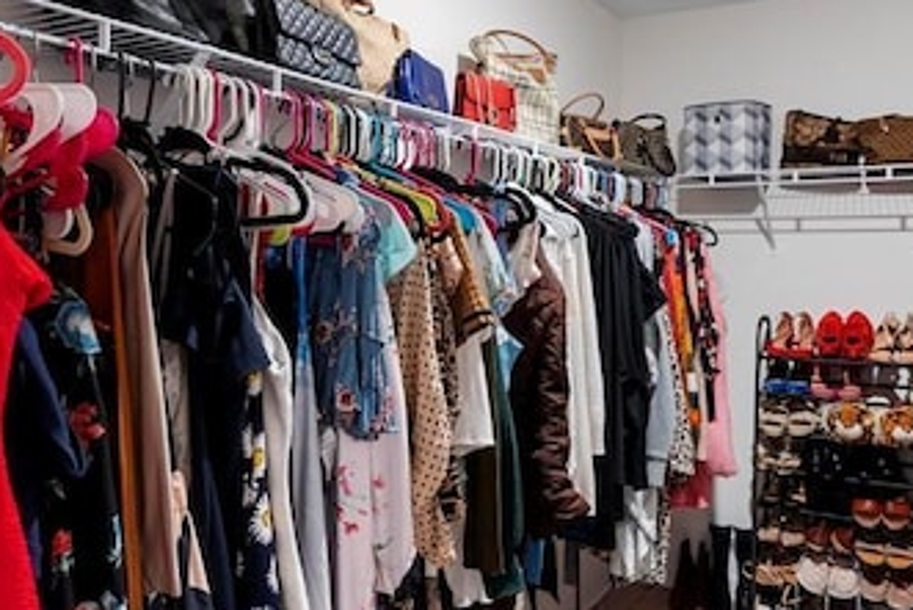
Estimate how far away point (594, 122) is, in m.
2.87
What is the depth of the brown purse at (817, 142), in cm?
314.6
